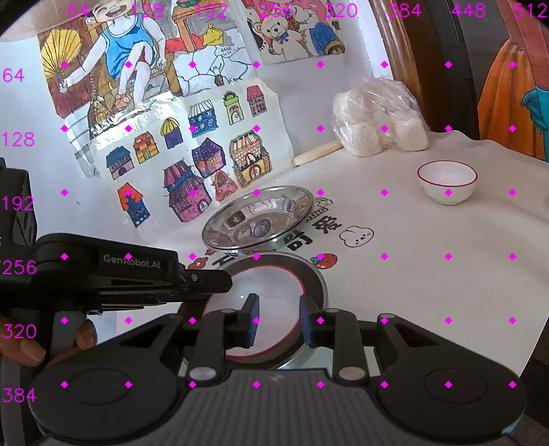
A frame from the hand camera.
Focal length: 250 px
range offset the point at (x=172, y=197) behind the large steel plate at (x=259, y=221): 2.2 in
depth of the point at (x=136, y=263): 4.6 in
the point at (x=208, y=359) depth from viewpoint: 2.4 in
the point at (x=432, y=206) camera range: 11.2 in
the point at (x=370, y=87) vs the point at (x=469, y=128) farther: The point at (x=469, y=128)
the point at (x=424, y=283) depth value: 7.9 in
